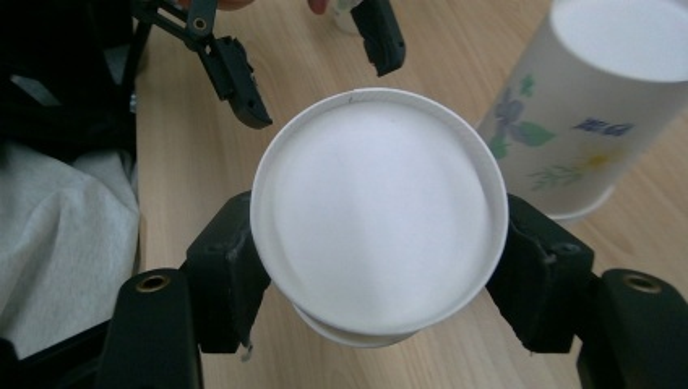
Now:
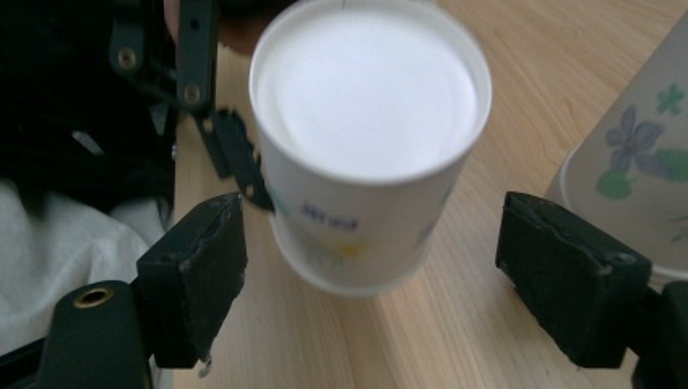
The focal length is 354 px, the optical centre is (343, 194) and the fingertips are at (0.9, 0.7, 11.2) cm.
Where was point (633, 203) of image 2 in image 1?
[508, 162]
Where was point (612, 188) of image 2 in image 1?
[496, 150]
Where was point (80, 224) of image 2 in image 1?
[44, 174]
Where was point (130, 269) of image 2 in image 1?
[100, 217]
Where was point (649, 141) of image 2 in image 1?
[516, 115]
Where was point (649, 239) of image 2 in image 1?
[520, 189]
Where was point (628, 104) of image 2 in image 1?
[508, 85]
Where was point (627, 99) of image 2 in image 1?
[510, 81]
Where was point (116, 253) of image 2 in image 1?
[83, 201]
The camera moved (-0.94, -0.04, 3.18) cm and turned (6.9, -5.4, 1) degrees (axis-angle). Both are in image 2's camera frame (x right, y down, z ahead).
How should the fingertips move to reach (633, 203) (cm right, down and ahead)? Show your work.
Same point in image 1: (508, 162)
Lens distortion: small
Without the rotation = (508, 162) rotated by (-6.9, 5.4, -1) degrees = (550, 201)
Parallax in x = 550 - 633 = -83 px
Pixels from centre = 550 - 343 = 207 px
Depth = (focal length · move right - pixels from centre · move ahead) / parallax = (354 · (-0.94) - 207 · 3.18) / (-83) = (-332.76 - 658.26) / (-83) = -991.02 / (-83) = 11.9 cm
Right of the camera ≈ 9.9 cm
Down from the camera ≈ 0.3 cm
From the fingertips = (right, down, depth) - fingertips = (9.9, 0.3, 11.9) - (0.9, 0.7, 11.2) = (9.0, -0.4, 0.7) cm
Between the fingers? no
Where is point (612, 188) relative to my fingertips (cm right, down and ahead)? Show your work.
Same point in image 1: (496, 150)
Lens distortion: small
Without the rotation = (496, 150) rotated by (-6.9, 5.4, -1) degrees = (535, 189)
Parallax in x = 535 - 612 = -77 px
Pixels from centre = 535 - 343 = 192 px
Depth = (focal length · move right - pixels from centre · move ahead) / parallax = (354 · (-0.94) - 192 · 3.18) / (-77) = (-332.76 - 610.56) / (-77) = -943.32 / (-77) = 12.3 cm
Right of the camera ≈ 9.5 cm
Down from the camera ≈ -0.2 cm
From the fingertips = (right, down, depth) - fingertips = (9.5, -0.2, 12.3) - (0.9, 0.7, 11.2) = (8.6, -0.9, 1.1) cm
Between the fingers? no
